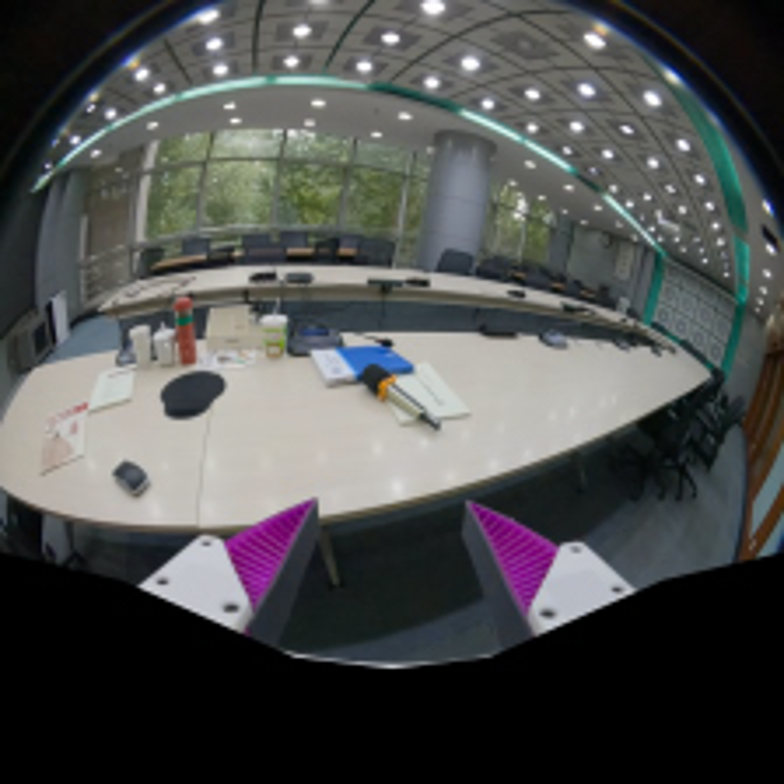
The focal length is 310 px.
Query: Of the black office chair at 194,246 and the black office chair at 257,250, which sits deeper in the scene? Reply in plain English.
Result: The black office chair at 194,246 is further away.
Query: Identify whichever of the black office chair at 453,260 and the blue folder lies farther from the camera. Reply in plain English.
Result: The black office chair is the more distant one.
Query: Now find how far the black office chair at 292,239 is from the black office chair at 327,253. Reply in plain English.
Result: It comes to 1815 mm.
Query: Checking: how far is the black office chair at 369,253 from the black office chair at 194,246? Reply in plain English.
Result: Close to 2680 mm.
